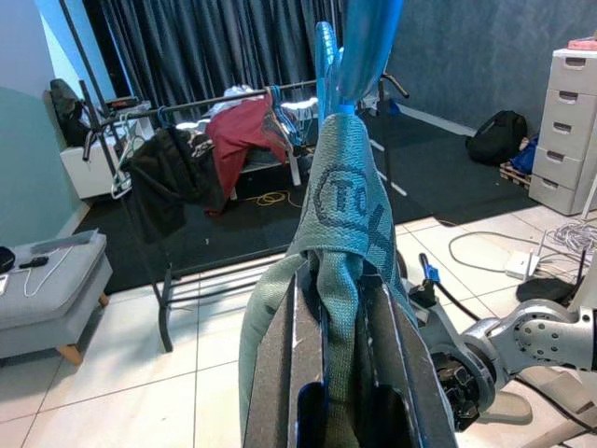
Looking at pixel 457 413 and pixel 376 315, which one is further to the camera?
pixel 457 413

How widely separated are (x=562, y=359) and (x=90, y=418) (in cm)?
131.0

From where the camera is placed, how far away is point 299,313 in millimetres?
80

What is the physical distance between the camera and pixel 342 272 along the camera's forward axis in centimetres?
8.4

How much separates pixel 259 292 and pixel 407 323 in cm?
5.5

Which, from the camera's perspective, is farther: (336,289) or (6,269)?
(6,269)

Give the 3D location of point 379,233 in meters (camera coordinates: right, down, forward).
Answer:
(0.021, 0.003, 0.107)

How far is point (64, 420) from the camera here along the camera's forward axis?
117.6 cm

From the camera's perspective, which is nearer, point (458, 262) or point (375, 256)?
point (375, 256)

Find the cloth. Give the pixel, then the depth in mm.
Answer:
[340, 206], 92 mm

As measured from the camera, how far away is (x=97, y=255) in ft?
4.94

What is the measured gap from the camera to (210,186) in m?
1.39

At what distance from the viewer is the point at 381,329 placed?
7.6cm

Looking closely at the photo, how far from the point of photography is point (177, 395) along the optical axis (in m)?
1.22

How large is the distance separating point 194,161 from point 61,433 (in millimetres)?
939

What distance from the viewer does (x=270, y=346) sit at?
0.245 ft

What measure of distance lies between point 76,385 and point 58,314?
0.892ft

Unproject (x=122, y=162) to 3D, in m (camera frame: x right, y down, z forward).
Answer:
(-0.583, -0.193, 1.225)
